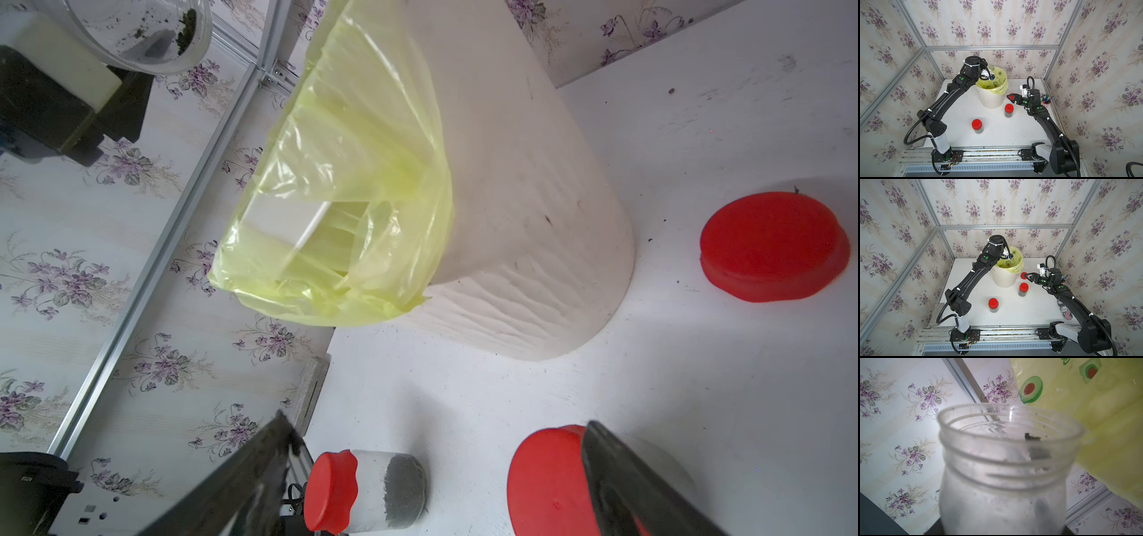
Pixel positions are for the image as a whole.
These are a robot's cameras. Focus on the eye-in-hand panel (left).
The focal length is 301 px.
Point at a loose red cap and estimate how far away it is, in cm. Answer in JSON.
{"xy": [773, 247], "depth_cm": 20.0}
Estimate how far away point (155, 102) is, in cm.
60.9
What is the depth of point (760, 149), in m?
0.250
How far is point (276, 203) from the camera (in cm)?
12.3
